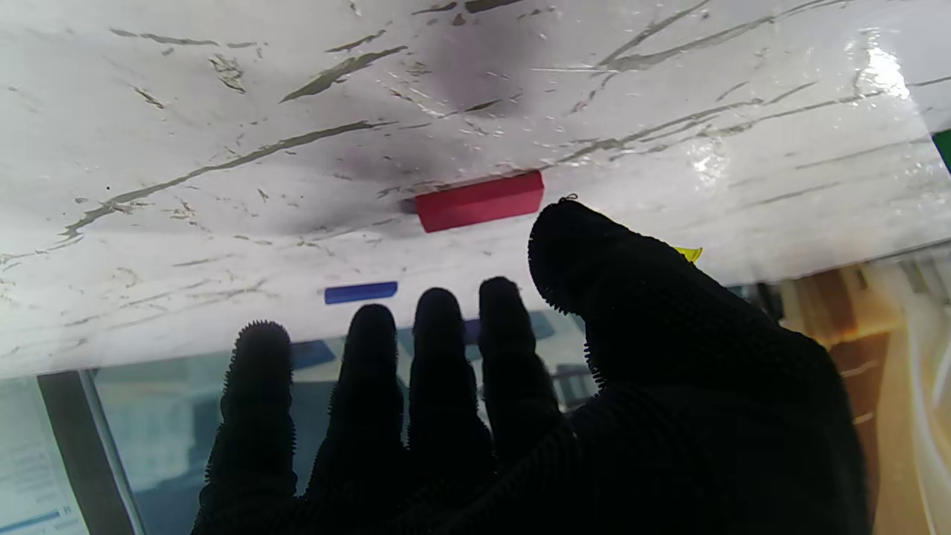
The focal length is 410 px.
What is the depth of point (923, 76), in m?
0.111
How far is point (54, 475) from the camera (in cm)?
42.9
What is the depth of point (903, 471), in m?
1.201
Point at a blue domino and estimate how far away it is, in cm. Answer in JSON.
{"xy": [361, 292], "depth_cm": 24.8}
